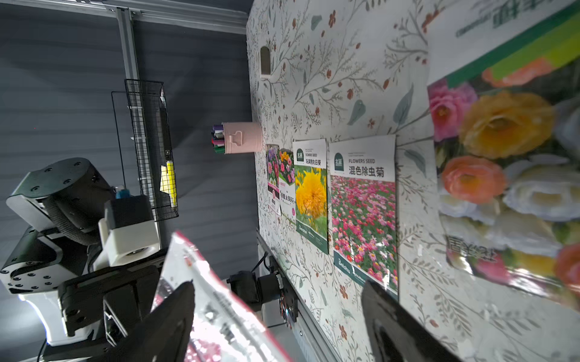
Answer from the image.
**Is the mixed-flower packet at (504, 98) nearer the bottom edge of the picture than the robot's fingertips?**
no

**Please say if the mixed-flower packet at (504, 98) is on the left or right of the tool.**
right

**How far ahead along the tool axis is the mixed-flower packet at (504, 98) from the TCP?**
2.5 in

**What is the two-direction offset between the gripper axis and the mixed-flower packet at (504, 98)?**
right by 5.1 in, up by 2.9 in

